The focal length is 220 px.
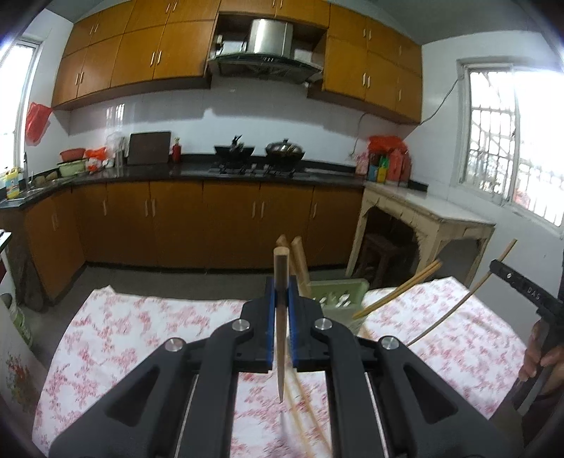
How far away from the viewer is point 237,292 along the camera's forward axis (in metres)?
1.45

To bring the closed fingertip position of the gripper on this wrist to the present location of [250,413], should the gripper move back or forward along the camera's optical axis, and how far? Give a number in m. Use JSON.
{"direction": "forward", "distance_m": 0.109}

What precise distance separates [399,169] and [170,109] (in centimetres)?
217.9

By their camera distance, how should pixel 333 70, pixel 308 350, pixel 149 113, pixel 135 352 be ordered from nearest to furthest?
pixel 308 350 → pixel 135 352 → pixel 333 70 → pixel 149 113

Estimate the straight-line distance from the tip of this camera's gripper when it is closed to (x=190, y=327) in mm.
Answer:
360

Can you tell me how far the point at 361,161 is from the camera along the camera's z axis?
6.556 feet

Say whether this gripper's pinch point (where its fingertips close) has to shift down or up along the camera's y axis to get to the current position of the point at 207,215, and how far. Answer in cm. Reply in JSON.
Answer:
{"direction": "up", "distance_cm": 13.5}

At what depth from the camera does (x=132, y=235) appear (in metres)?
1.33

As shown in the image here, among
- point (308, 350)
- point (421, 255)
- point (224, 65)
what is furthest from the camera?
point (224, 65)

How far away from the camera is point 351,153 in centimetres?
203.7

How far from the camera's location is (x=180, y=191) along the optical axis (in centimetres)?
130.7

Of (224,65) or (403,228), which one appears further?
(403,228)

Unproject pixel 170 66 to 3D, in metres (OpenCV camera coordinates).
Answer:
(-0.816, -1.205, 1.092)

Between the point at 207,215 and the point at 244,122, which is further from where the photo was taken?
the point at 244,122

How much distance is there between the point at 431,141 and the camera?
1.58 meters

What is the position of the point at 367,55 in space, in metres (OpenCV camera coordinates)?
(0.756, -1.525, 1.320)

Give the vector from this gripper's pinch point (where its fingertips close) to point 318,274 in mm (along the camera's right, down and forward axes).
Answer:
(312, 338, 1630)

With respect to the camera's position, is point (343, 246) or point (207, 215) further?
point (343, 246)

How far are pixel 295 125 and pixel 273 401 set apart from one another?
1997mm

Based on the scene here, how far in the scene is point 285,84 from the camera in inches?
65.38

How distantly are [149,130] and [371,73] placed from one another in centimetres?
203.5

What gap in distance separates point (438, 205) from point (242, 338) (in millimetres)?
1441

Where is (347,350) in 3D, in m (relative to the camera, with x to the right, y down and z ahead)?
(0.023, 0.041, 0.064)

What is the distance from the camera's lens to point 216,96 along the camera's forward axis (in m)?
1.58

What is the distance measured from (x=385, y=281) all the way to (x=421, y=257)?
2.231 feet

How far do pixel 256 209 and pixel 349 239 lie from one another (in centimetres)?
81.6

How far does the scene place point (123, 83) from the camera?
103.8 cm
